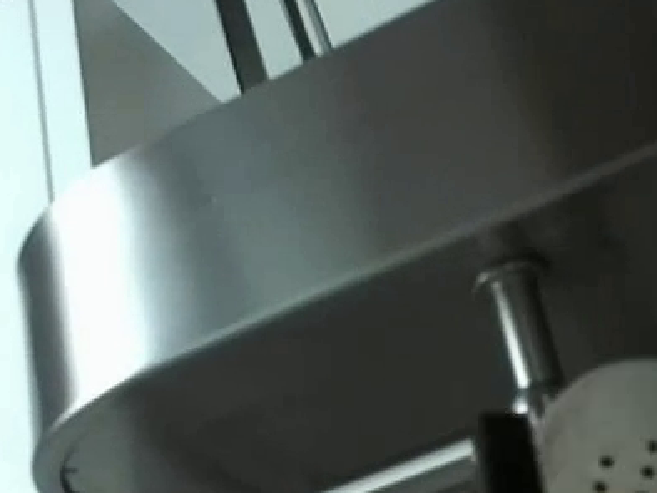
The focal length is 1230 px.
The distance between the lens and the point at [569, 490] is sixteen centimetres.
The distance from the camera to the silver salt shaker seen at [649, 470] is sixteen centimetres.
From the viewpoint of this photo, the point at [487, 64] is twenty-one centimetres away.
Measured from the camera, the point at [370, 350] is twenty-three centimetres away.
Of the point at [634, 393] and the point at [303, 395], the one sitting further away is the point at [303, 395].
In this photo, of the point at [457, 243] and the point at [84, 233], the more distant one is the point at [84, 233].
